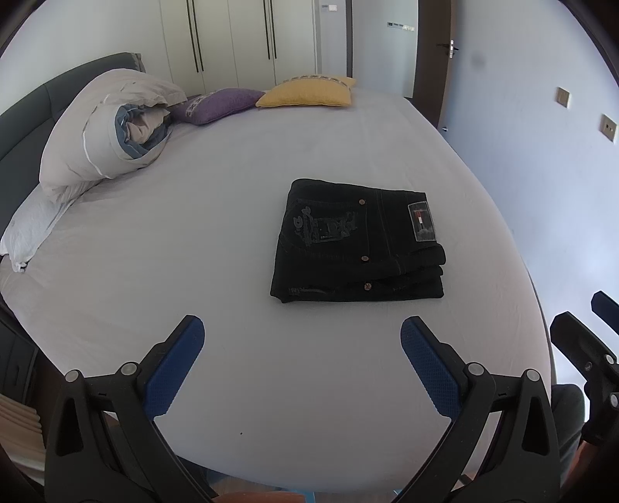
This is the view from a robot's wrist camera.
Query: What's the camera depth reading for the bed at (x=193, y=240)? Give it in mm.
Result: 429 mm
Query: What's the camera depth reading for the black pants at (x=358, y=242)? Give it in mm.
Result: 370 mm
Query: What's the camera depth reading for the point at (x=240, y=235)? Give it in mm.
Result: 433 mm
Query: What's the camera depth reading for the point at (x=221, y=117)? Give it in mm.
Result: 881 mm
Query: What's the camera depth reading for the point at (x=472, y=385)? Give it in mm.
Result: 62 mm
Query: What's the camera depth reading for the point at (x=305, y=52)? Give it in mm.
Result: 1762 mm
